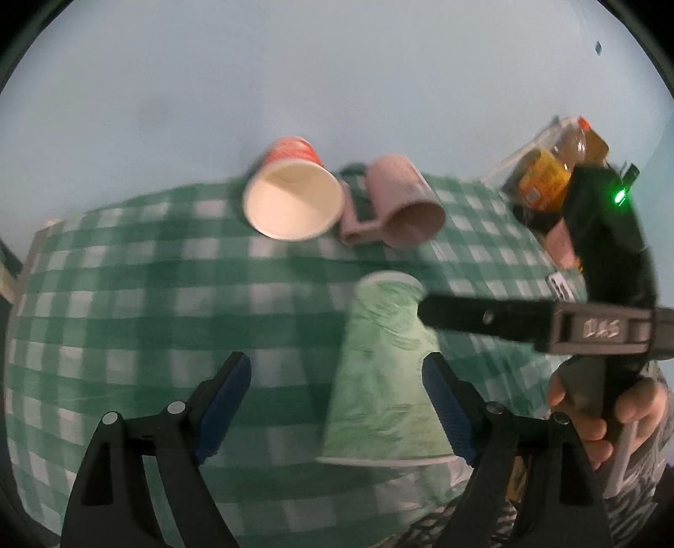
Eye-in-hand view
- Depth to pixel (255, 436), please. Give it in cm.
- 15.7 cm
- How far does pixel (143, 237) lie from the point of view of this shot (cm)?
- 21.9 cm
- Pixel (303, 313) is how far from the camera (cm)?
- 21.9 cm
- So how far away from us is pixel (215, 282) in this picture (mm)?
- 214 mm
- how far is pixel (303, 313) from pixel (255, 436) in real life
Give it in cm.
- 10.9 cm
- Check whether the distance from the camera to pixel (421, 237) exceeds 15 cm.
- Yes
